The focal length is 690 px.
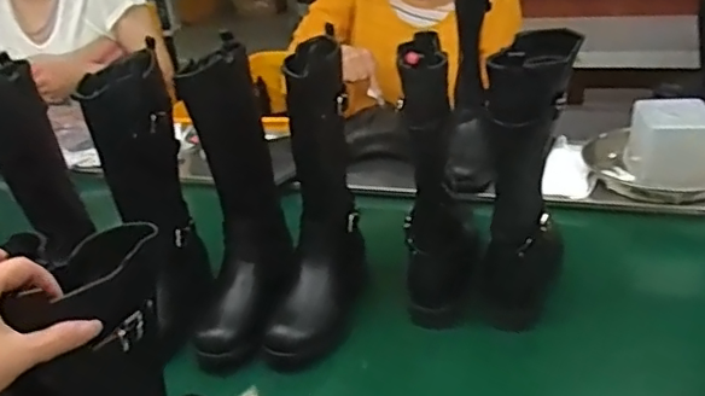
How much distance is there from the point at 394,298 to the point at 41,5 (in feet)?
3.737

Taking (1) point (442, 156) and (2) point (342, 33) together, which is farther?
(2) point (342, 33)

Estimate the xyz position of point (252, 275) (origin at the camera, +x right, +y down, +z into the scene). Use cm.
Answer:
(-12.6, 9.9, 87.4)

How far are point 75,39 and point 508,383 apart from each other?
3.871 feet

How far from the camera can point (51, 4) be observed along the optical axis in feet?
5.064

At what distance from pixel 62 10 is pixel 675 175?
1299mm

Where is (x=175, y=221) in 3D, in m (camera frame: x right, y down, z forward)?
(-0.228, 0.030, 0.892)

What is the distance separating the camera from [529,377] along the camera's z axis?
894 mm

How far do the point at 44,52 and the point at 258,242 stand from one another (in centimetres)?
94.9

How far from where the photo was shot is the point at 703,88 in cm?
151.1

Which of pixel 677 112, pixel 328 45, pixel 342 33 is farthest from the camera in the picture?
pixel 342 33

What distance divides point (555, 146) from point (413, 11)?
0.482m

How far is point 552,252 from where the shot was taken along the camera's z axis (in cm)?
91.3

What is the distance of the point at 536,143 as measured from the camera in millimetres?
769

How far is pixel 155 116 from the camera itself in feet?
2.748

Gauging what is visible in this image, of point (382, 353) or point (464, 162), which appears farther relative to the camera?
point (464, 162)

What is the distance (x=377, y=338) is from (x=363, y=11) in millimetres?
856

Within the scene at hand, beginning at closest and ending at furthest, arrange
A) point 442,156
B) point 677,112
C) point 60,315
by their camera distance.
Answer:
1. point 60,315
2. point 442,156
3. point 677,112

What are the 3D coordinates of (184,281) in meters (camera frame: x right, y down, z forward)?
(-0.226, 0.113, 0.929)

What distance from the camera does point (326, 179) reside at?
0.861m

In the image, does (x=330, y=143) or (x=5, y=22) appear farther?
(x=5, y=22)

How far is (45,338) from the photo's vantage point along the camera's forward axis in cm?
44.4

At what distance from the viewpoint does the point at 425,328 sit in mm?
858
